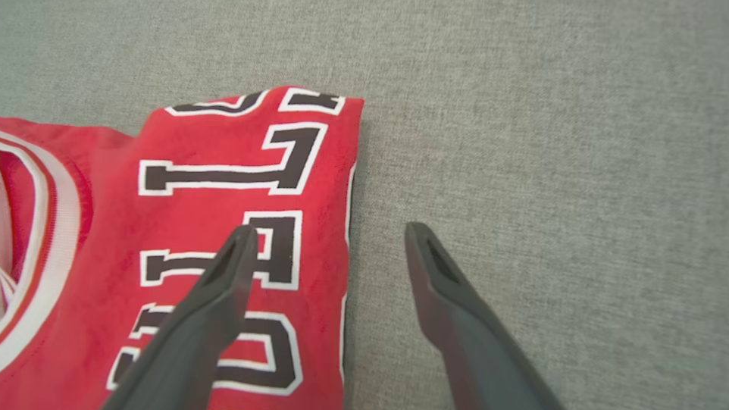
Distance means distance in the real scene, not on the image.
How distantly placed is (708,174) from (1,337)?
272 millimetres

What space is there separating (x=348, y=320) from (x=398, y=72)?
10.7 centimetres

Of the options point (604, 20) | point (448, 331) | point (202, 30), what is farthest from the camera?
point (202, 30)

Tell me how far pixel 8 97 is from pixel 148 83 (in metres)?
0.132

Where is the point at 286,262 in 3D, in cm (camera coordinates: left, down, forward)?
(2.5, 1.9, 11.9)

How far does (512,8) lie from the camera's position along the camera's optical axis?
0.163 meters

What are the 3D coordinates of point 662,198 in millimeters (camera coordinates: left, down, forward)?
(-100, -2, 135)

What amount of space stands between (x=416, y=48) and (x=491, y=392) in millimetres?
142

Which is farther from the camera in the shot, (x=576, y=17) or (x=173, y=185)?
(x=576, y=17)

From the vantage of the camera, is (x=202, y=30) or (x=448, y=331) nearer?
(x=448, y=331)

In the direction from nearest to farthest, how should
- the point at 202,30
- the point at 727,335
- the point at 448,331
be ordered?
the point at 448,331, the point at 727,335, the point at 202,30

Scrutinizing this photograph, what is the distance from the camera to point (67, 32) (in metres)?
0.228

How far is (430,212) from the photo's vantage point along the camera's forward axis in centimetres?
14.8

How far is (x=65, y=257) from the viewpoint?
13.7 cm

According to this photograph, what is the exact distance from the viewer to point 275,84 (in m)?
0.176

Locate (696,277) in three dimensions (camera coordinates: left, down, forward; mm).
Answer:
(-106, 23, 129)

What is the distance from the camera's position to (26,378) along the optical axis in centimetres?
12.7

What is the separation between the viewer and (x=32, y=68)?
22.7cm

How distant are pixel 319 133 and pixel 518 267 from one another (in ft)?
0.278

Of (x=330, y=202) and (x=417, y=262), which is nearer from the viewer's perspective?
(x=417, y=262)

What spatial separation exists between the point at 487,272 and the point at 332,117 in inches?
3.10

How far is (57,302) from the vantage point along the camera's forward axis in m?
0.134

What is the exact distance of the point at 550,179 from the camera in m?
0.143
